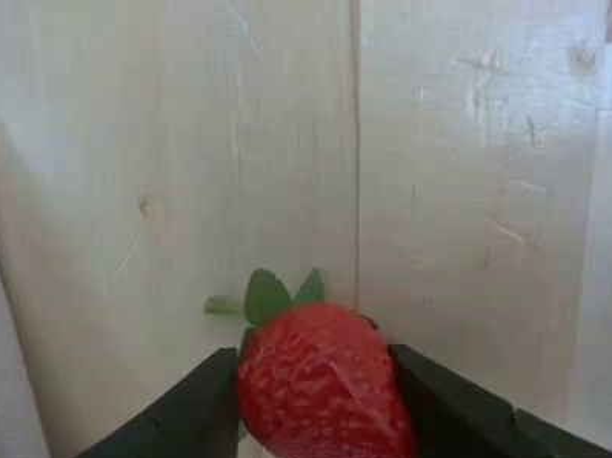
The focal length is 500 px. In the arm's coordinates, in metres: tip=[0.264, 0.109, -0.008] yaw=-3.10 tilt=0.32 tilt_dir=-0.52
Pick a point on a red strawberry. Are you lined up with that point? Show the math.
Red strawberry: pixel (322, 384)
Going straight down, the gripper lands at: (313, 365)
Gap right in the image ≈ 0.006 m
Gap up in the image ≈ 0.005 m (measured in the arm's xy plane; from this camera angle, the point appears below the landing spot)
Image right, in the arm's axes = (cos(yaw), sin(yaw)) = (cos(-3.10), sin(-3.10)) = (-0.999, -0.042)
Image up, in the arm's axes = (-sin(yaw), cos(yaw)) = (0.042, -0.999)
Move = gap right * image right + gap up * image up = 0.006 * (-0.999, -0.042) + 0.005 * (0.042, -0.999) = (-0.006, -0.005) m
New position = tip + move = (0.264, 0.109) + (-0.006, -0.005) = (0.258, 0.104) m
Length of the move = sqrt((-0.006)^2 + (-0.005)^2) = 0.008 m
Lined up (within 0.02 m)? 0.008 < 0.02, so yes
